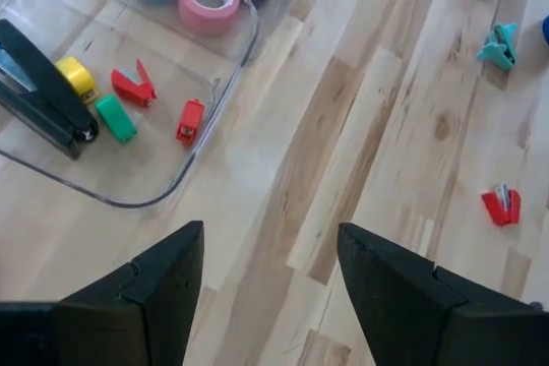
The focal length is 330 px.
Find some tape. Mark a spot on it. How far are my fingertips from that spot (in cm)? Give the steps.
Where the fingertips would meet: at (273, 243), depth: about 11.0 cm
Tape: at (207, 20), depth: about 33.8 cm
Ahead = object depth - fingertip depth = 33.8 - 11.0 = 22.8 cm
Right of the fingertips: about -4.7 cm
Down from the fingertips: about -18.9 cm
Distance = sqrt(ahead^2 + right^2 + down^2) = sqrt(22.8^2 + (-4.7)^2 + (-18.9)^2) = 30.0 cm
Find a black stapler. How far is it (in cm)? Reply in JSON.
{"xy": [50, 108], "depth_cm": 25.4}
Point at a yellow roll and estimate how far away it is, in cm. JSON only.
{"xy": [70, 67], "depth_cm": 27.4}
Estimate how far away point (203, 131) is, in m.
0.315
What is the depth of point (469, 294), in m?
0.062
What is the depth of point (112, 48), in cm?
31.3
